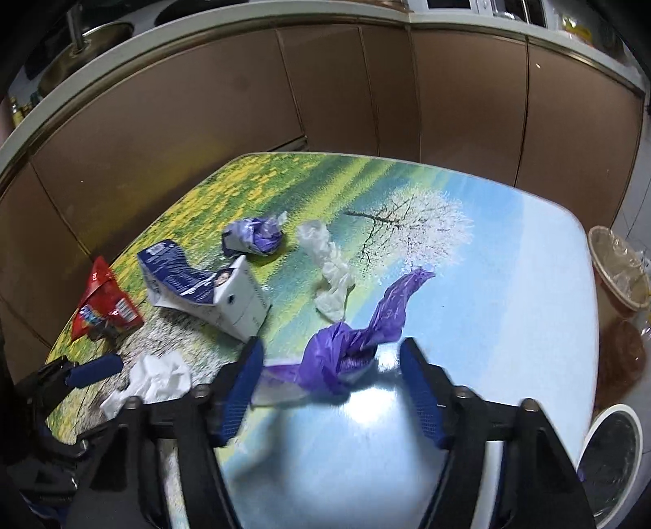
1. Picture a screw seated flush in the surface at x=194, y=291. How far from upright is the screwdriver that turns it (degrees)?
17 degrees
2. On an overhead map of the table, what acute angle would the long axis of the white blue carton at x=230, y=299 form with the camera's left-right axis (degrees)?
27 degrees
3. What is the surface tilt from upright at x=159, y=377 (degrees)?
53 degrees
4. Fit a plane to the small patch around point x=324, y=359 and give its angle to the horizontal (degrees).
24 degrees
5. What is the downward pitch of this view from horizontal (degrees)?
45 degrees
